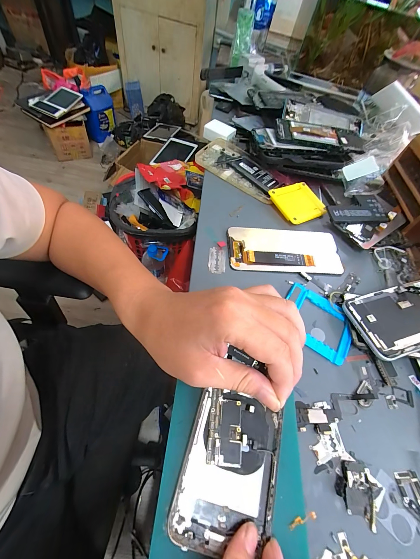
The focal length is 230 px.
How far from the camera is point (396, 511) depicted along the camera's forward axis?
190 mm

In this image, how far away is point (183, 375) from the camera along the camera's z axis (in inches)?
7.20

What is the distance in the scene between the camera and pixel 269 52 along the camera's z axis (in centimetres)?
71.1

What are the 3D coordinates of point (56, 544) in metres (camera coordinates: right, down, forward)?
(-0.225, 0.390, 0.342)

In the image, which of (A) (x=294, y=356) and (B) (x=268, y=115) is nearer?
(A) (x=294, y=356)

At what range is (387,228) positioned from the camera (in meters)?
0.354

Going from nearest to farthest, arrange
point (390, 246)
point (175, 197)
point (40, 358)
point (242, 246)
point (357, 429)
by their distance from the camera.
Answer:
1. point (357, 429)
2. point (242, 246)
3. point (390, 246)
4. point (40, 358)
5. point (175, 197)

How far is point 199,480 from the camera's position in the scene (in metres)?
0.172

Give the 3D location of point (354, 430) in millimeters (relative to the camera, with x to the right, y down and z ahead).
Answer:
(135, 142, 218)

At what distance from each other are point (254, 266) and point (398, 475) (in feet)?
0.783

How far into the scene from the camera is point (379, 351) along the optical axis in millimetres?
244

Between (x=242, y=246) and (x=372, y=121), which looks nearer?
(x=242, y=246)

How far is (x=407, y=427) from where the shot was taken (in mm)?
226

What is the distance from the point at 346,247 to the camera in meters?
0.349

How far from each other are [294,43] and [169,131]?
3.193ft

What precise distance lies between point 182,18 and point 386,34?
135.9cm

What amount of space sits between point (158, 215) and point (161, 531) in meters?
0.790

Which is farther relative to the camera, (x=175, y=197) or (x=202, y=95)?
(x=202, y=95)

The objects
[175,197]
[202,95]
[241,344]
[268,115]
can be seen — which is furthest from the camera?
[202,95]

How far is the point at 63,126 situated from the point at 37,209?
1.431 m

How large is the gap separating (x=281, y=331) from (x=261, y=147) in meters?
0.334

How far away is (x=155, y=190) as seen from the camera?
2.798ft

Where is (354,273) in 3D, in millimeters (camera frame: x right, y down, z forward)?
(201, -9, 322)
